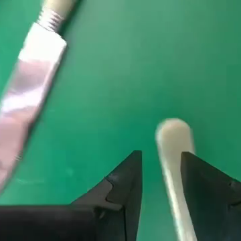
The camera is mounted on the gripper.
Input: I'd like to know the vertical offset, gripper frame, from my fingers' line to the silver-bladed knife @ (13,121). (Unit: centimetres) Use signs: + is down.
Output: -1.3
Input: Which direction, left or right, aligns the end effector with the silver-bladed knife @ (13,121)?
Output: left
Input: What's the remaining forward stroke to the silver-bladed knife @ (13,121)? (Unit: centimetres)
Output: 2.2
